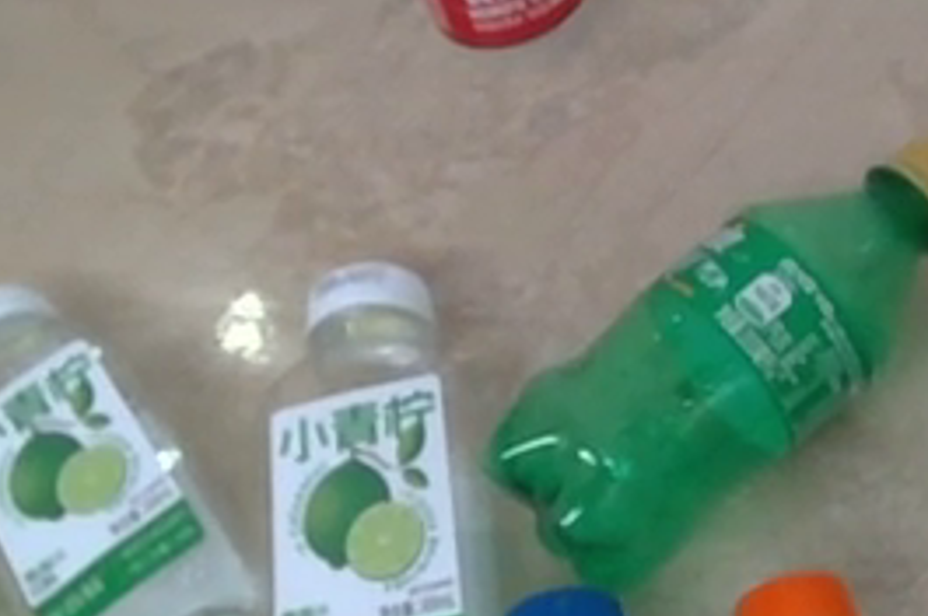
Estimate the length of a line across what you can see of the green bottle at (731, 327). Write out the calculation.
Real size ≈ 5.9 cm
Edge pixels: (676, 262), (816, 428)
Size in pixels = √((816 − 676)² + (428 − 262)²) = 217 px
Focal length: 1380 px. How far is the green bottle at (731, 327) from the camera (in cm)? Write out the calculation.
Distance from the camera = focal length × real size ÷ size in pixels = 1380 × 5.9 ÷ 217 = 37.5 cm
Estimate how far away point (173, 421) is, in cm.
46.3
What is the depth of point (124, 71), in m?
0.565
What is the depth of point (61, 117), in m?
0.559
